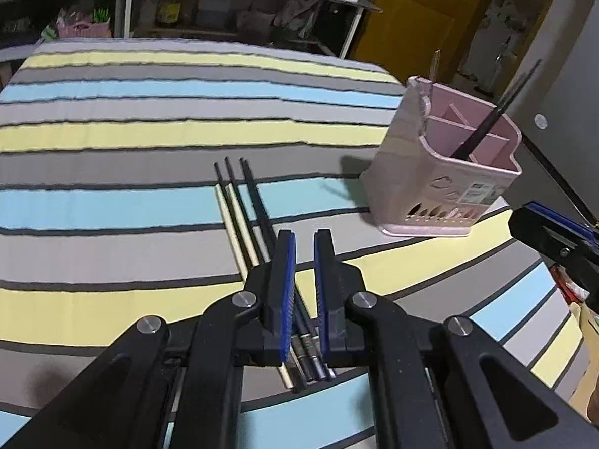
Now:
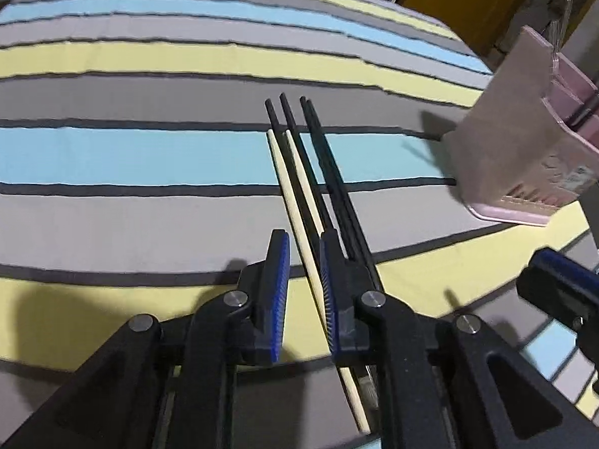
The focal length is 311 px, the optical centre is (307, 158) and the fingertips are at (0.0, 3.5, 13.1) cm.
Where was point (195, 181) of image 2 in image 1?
[166, 223]
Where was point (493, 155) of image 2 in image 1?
[398, 183]
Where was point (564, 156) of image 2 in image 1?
[452, 178]
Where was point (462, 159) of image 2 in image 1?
[375, 190]
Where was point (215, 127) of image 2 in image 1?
[178, 186]
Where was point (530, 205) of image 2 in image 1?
[439, 220]
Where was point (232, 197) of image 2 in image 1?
[191, 232]
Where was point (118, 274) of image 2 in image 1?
[120, 283]
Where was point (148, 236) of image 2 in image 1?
[139, 259]
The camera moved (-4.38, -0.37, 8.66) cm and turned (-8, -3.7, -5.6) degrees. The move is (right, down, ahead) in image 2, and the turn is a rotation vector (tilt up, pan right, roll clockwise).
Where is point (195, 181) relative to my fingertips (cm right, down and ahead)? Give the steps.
In image 1: (166, 223)
Lens distortion: too large to triangulate
Depth by eye ≈ 17.3 cm
Right of the camera ≈ -6.6 cm
Down from the camera ≈ 1.4 cm
From the fingertips = (right, down, depth) - fingertips = (-6.6, 1.4, 17.3) - (0.0, 3.5, 13.1) = (-6.6, -2.1, 4.2) cm
Is that point where the fingertips would close? no
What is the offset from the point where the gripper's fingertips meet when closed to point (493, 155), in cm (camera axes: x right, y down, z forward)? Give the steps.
In image 1: (398, 183)
Lens distortion: too large to triangulate
Depth by eye ≈ 21.6 cm
Right of the camera ≈ 15.0 cm
Down from the camera ≈ -0.2 cm
From the fingertips = (right, down, depth) - fingertips = (15.0, -0.2, 21.6) - (0.0, 3.5, 13.1) = (15.0, -3.7, 8.5) cm
Is that point where the fingertips would close? no
